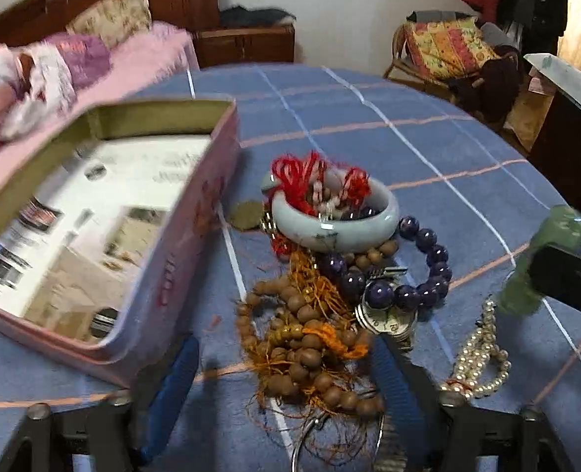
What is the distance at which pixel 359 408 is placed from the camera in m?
0.107

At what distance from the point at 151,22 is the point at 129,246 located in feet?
5.313

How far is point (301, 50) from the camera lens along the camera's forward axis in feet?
5.796

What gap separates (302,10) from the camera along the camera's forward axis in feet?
5.079

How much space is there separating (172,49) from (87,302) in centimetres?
132.2

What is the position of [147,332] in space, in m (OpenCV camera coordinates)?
(-0.055, 0.037, 0.105)

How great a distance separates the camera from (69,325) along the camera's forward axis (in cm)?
12.5

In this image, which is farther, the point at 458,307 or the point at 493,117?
the point at 493,117

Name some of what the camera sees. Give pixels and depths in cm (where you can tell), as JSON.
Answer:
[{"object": "pearl strand", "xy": [482, 362]}, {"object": "pale jade bangle", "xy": [333, 233]}, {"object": "open pink tin", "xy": [202, 223], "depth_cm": 16.5}, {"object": "purple bead bracelet", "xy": [433, 261]}, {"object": "blue checked tablecloth", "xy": [454, 153], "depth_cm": 25.9}, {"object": "small watch", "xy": [385, 323], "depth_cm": 13.2}]

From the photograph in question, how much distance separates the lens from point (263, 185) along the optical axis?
21.1cm

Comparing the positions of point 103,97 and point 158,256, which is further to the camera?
point 103,97

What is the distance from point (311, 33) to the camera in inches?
66.05

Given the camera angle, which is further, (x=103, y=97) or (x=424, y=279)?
(x=103, y=97)

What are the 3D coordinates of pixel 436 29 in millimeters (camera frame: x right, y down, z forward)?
(702, -1003, 1096)

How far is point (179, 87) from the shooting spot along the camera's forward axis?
1.052 ft

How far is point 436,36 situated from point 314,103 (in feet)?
4.273

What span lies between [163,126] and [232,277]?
0.515ft

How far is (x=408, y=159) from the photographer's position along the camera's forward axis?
247 mm
